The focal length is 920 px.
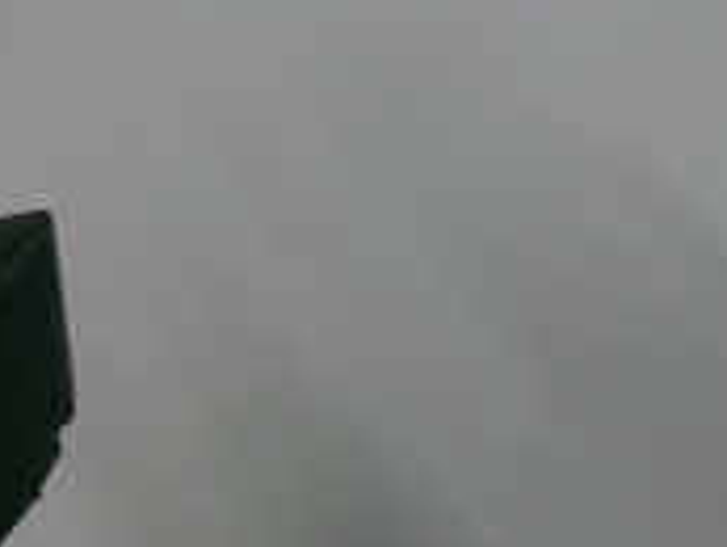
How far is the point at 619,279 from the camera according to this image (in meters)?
0.179

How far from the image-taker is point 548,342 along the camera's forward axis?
0.570ft

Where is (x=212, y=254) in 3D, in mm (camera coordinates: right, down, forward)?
(-29, -4, 181)

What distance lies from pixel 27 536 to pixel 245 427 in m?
0.039

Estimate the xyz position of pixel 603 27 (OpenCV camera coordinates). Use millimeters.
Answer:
(56, -58, 206)

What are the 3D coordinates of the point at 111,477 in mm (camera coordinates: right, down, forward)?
(-42, 34, 163)

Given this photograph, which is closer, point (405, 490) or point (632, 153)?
point (405, 490)

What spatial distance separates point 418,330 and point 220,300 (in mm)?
38

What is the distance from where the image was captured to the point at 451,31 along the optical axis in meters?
0.205

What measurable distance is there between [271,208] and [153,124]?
1.27 inches

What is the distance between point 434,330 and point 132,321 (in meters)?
0.056

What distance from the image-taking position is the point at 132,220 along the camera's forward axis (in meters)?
0.183

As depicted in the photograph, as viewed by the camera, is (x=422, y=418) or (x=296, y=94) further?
(x=296, y=94)

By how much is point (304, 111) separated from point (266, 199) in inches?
0.89

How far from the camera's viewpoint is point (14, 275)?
0.081 meters

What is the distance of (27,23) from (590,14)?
12.8cm

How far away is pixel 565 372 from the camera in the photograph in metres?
0.171

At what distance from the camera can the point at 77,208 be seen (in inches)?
7.26

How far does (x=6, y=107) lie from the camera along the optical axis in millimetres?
194

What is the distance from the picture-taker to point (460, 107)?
0.643ft

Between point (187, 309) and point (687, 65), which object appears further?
point (687, 65)
